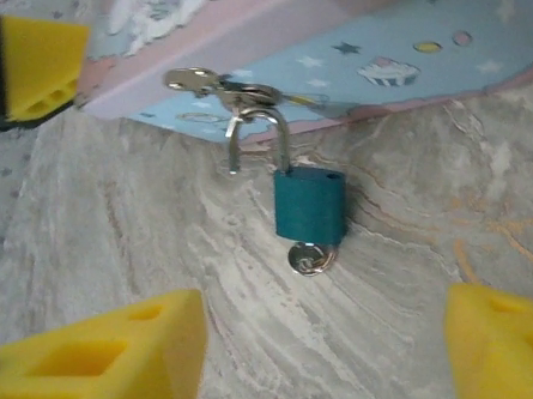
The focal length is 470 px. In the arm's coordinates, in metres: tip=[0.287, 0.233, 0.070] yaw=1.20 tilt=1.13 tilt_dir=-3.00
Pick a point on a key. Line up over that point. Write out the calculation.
Key: pixel (312, 259)
Spot straight below the gripper: (469, 321)
Offset right in the image: about -0.056 m
Offset up in the image: about 0.024 m
Image right, in the arm's axes = (cos(yaw), sin(yaw)) = (cos(1.20), sin(1.20)) = (0.362, 0.932)
Image up, in the arm's axes = (-sin(yaw), cos(yaw)) = (-0.932, 0.362)
Move = offset right * image right + offset up * image up = -0.056 * (0.362, 0.932) + 0.024 * (-0.932, 0.362) = (-0.043, -0.044) m
Target = tip + move = (0.287, 0.233) + (-0.043, -0.044) = (0.244, 0.189) m
Distance to move = sqrt((-0.043)^2 + (-0.044)^2) = 0.062 m
Lined up to begin with (within 0.02 m)? 0.062 >= 0.02, so no
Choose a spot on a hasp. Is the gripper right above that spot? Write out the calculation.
Hasp: pixel (204, 82)
Spot straight below the gripper: (469, 321)
Offset right in the image: about -0.039 m
Offset up in the image: about 0.068 m
Image right, in the arm's axes = (cos(yaw), sin(yaw)) = (cos(1.20), sin(1.20)) = (0.362, 0.932)
Image up, in the arm's axes = (-sin(yaw), cos(yaw)) = (-0.932, 0.362)
Move = offset right * image right + offset up * image up = -0.039 * (0.362, 0.932) + 0.068 * (-0.932, 0.362) = (-0.077, -0.012) m
Target = tip + move = (0.287, 0.233) + (-0.077, -0.012) = (0.210, 0.221) m
Distance to move = sqrt((-0.077)^2 + (-0.012)^2) = 0.078 m
Lined up (within 0.02 m)? 0.078 >= 0.02, so no
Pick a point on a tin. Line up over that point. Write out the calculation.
Tin: pixel (450, 12)
Spot straight below the gripper: (469, 321)
Offset right in the image: about 0.034 m (as if seen from straight overhead; perspective puts the point's pixel left of the landing spot)
Offset up in the image: about 0.059 m
Image right, in the arm's axes = (cos(yaw), sin(yaw)) = (cos(1.20), sin(1.20)) = (0.362, 0.932)
Image up, in the arm's axes = (-sin(yaw), cos(yaw)) = (-0.932, 0.362)
Move = offset right * image right + offset up * image up = 0.034 * (0.362, 0.932) + 0.059 * (-0.932, 0.362) = (-0.043, 0.053) m
Target = tip + move = (0.287, 0.233) + (-0.043, 0.053) = (0.244, 0.286) m
Distance to move = sqrt((-0.043)^2 + 0.053^2) = 0.068 m
Lined up to begin with (within 0.02 m)? 0.068 >= 0.02, so no
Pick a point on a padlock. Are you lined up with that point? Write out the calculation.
Padlock: pixel (309, 203)
Spot straight below the gripper: (469, 321)
Offset right in the image: about -0.039 m
Offset up in the image: about 0.039 m
Image right, in the arm's axes = (cos(yaw), sin(yaw)) = (cos(1.20), sin(1.20)) = (0.362, 0.932)
Image up, in the arm's axes = (-sin(yaw), cos(yaw)) = (-0.932, 0.362)
Move = offset right * image right + offset up * image up = -0.039 * (0.362, 0.932) + 0.039 * (-0.932, 0.362) = (-0.050, -0.022) m
Target = tip + move = (0.287, 0.233) + (-0.050, -0.022) = (0.237, 0.211) m
Distance to move = sqrt((-0.050)^2 + (-0.022)^2) = 0.055 m
Lined up (within 0.02 m)? 0.055 >= 0.02, so no
